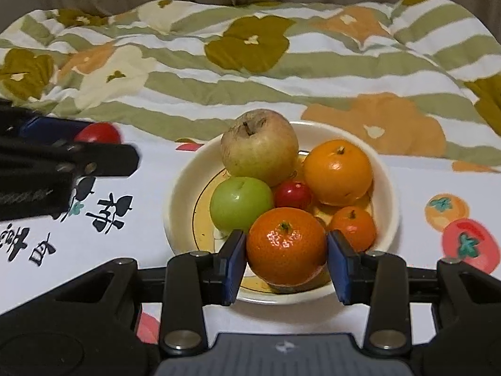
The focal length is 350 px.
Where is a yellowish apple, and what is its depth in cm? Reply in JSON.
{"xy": [260, 148], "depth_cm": 29.4}
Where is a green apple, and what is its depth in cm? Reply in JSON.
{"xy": [241, 202], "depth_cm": 26.8}
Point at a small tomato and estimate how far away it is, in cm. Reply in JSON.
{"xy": [295, 194], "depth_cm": 28.8}
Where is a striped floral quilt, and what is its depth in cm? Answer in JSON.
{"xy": [260, 68], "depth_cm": 86.2}
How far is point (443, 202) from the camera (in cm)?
31.3
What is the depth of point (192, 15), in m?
1.109
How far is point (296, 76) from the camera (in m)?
0.817
